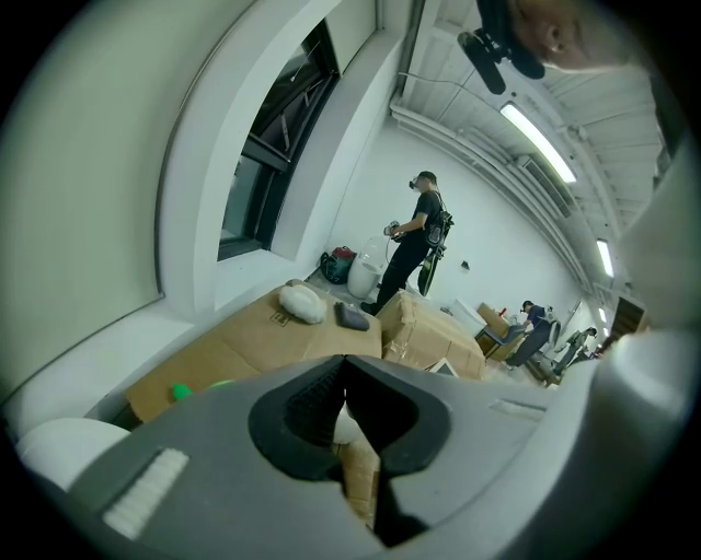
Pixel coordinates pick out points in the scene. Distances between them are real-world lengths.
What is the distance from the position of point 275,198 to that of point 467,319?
2914mm

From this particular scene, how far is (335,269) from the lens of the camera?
7.984 feet

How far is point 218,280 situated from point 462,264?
3.23 meters

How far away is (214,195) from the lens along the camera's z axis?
0.33 metres

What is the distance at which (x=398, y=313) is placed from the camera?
73.6cm

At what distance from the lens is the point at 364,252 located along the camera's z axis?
2330 millimetres

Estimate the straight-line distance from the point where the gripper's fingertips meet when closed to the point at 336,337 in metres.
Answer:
0.47

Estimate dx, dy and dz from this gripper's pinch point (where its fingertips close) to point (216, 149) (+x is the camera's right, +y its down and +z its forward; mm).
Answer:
(-311, -350, 148)

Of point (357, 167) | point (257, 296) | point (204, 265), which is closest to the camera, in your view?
point (204, 265)

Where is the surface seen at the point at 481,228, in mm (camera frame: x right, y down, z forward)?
(2274, -860, 2310)

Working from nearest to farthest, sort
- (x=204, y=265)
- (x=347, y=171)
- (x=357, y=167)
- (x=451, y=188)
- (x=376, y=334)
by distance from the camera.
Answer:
(x=204, y=265) < (x=376, y=334) < (x=347, y=171) < (x=357, y=167) < (x=451, y=188)

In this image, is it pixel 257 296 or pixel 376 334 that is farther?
pixel 257 296

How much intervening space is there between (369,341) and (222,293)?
2.165 feet

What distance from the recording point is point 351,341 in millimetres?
562

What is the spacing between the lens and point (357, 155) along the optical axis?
1481 mm

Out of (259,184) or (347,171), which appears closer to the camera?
(259,184)

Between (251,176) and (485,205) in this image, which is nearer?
(251,176)

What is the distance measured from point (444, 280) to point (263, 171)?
2960mm

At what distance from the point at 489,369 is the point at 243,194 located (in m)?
3.81

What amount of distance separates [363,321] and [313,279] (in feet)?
5.25

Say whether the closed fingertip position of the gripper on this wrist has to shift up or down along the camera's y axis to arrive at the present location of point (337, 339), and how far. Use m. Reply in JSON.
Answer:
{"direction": "down", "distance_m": 0.157}

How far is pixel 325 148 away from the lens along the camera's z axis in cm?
93.7

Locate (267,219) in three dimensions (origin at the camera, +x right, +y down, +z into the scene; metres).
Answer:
(-0.599, -0.440, 1.120)

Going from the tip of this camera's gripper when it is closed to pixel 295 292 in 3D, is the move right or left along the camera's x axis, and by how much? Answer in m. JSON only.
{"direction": "left", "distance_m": 0.195}

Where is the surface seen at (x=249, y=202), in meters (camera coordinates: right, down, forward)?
(-0.751, -0.573, 1.078)

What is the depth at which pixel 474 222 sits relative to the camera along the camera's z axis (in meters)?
2.30

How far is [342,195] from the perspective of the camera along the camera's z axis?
5.586 feet
